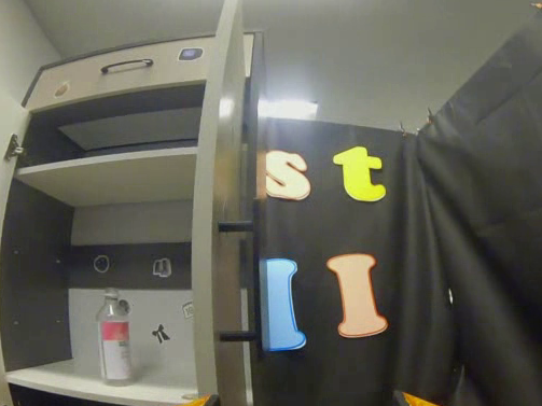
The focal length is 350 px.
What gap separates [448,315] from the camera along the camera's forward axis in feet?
3.237

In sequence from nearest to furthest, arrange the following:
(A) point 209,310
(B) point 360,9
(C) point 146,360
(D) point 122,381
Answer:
1. (A) point 209,310
2. (D) point 122,381
3. (C) point 146,360
4. (B) point 360,9

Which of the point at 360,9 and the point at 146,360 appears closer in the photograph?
the point at 146,360

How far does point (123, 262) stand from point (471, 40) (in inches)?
95.91

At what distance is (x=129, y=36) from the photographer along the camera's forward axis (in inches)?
85.47

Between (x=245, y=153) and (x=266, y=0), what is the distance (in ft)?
5.995

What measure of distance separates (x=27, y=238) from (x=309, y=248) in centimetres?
82.4

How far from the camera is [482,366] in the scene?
30.85 inches

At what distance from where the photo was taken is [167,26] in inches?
82.80

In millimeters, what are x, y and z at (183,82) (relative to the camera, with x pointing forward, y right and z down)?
(657, -182, -286)

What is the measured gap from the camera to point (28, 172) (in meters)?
0.622

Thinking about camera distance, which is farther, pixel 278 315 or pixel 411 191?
pixel 411 191

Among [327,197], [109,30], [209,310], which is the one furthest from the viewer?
[109,30]

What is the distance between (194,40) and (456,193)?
95.3cm

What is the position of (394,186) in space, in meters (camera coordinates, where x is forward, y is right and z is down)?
(1.266, 0.472, -0.080)

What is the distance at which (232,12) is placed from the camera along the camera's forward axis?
1.193ft

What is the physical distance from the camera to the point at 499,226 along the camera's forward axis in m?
0.829

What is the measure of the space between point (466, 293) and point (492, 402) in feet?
1.355

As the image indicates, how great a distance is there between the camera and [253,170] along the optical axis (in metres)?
0.512

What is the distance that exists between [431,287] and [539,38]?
39.48 inches

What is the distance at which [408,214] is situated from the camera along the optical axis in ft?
3.926

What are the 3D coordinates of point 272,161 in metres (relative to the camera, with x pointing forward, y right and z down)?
(1.222, 0.002, -0.171)

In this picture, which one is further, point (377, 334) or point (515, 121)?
point (377, 334)
